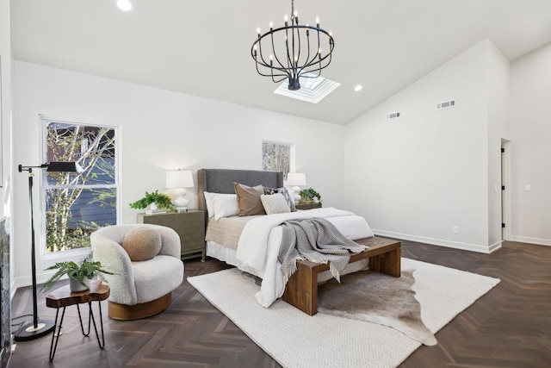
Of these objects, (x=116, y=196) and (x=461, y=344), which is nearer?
(x=461, y=344)

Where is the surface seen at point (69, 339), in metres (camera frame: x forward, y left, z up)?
(2.16, 1.62, -1.21)

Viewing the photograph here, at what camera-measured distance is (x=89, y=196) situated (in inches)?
149

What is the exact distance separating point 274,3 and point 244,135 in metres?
2.45

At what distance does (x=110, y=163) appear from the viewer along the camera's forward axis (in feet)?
12.9

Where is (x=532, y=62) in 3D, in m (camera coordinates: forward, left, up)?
(5.27, -4.91, 2.32)

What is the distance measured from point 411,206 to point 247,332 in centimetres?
461

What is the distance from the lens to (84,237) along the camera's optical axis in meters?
3.79

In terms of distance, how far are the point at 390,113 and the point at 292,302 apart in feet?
15.8

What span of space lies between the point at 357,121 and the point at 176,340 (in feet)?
19.5

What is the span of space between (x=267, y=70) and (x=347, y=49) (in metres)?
1.28

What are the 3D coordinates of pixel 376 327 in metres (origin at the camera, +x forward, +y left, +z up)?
(2.30, -0.85, -1.20)

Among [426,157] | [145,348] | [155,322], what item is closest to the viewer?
[145,348]

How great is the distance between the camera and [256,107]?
5.40m

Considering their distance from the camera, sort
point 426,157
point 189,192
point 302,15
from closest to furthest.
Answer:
point 302,15, point 189,192, point 426,157

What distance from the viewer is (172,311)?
8.58 ft

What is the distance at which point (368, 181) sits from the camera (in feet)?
21.1

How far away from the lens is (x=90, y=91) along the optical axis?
3682mm

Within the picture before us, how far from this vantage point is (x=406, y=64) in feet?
16.2

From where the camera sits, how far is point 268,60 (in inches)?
170

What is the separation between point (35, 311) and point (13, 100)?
95.4 inches

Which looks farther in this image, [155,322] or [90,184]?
[90,184]

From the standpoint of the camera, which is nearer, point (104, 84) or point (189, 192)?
point (104, 84)
